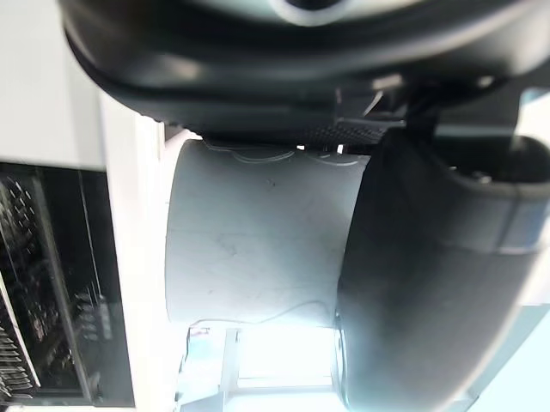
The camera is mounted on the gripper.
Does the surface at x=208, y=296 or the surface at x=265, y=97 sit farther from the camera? surface at x=208, y=296
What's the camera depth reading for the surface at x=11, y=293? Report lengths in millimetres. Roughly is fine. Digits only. 431
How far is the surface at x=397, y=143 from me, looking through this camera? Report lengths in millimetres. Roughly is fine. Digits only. 49
